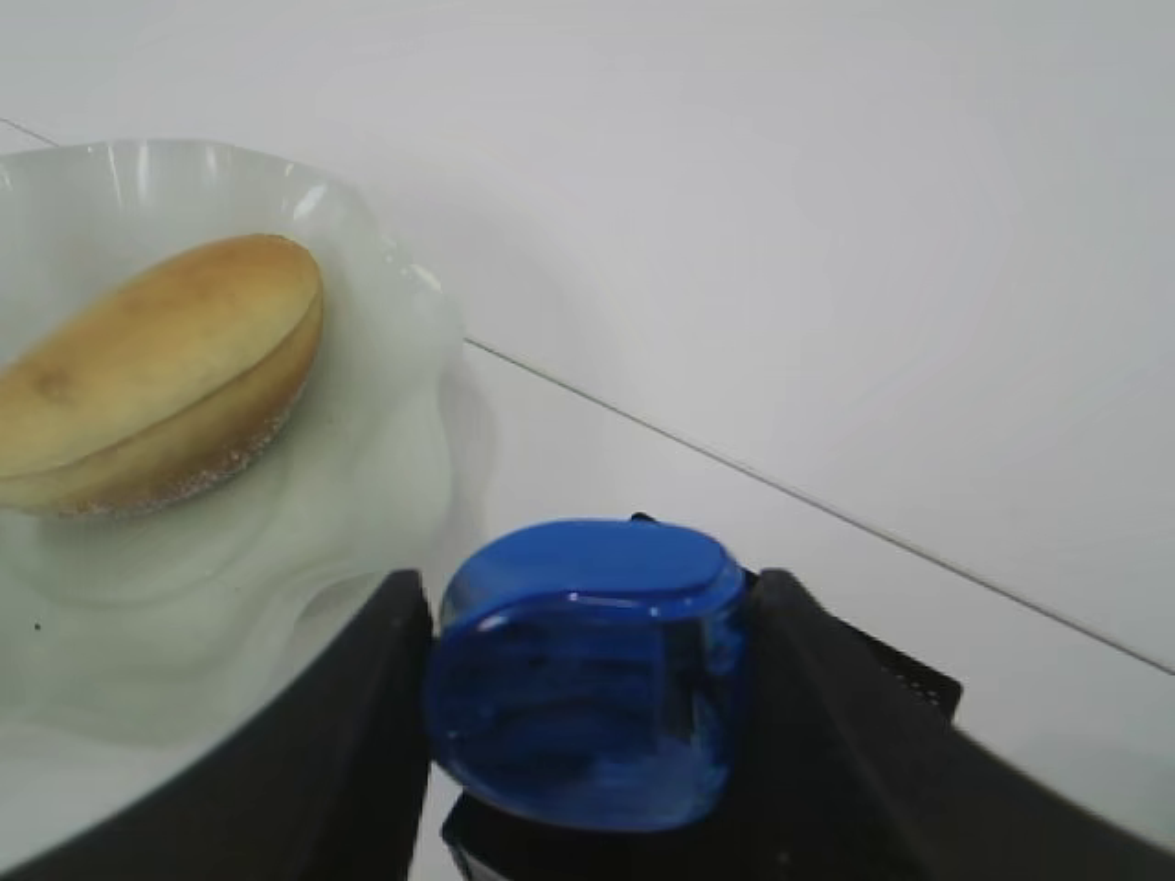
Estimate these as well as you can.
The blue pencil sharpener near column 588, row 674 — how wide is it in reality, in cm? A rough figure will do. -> 4 cm
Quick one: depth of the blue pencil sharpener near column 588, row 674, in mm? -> 107 mm
